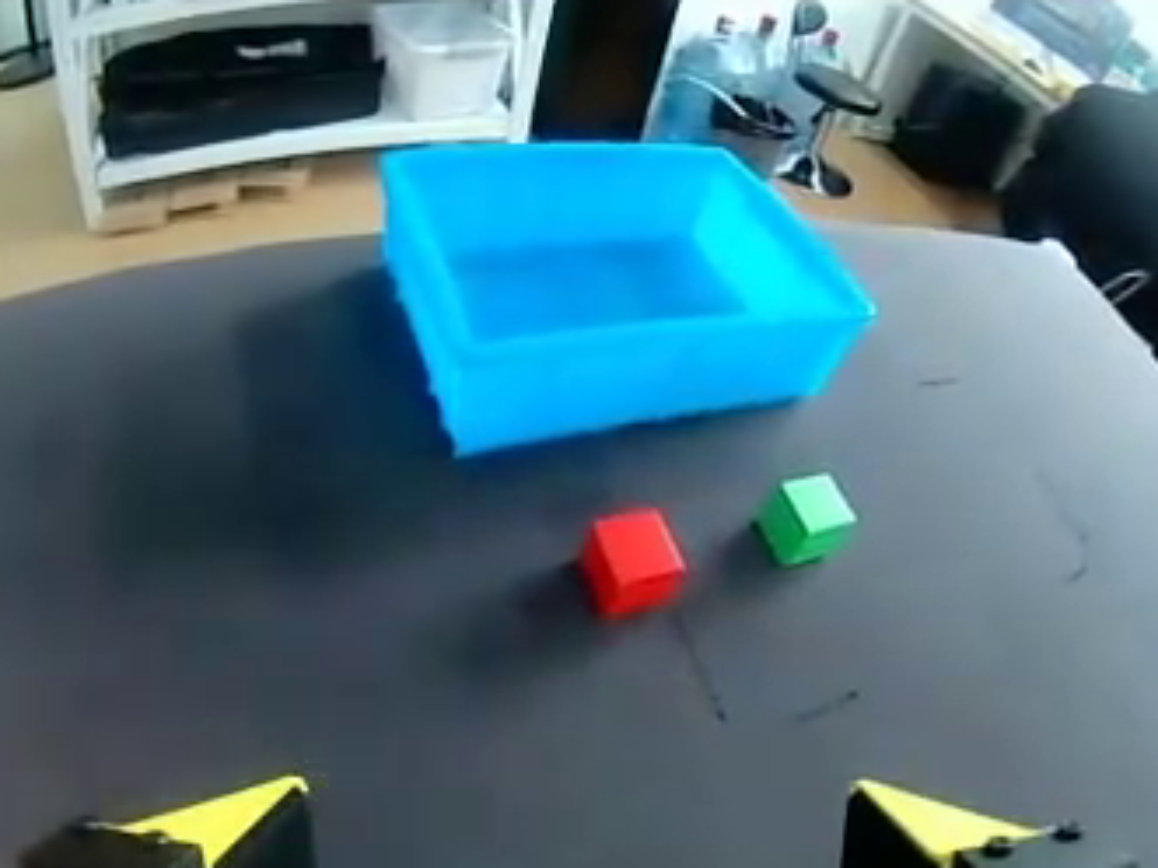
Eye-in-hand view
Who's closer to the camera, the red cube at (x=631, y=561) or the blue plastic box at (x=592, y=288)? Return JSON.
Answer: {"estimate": "red cube"}
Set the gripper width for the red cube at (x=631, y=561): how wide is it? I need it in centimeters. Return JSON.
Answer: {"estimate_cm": 4.0}
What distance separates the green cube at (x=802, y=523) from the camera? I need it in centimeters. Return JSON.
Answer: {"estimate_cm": 31.9}
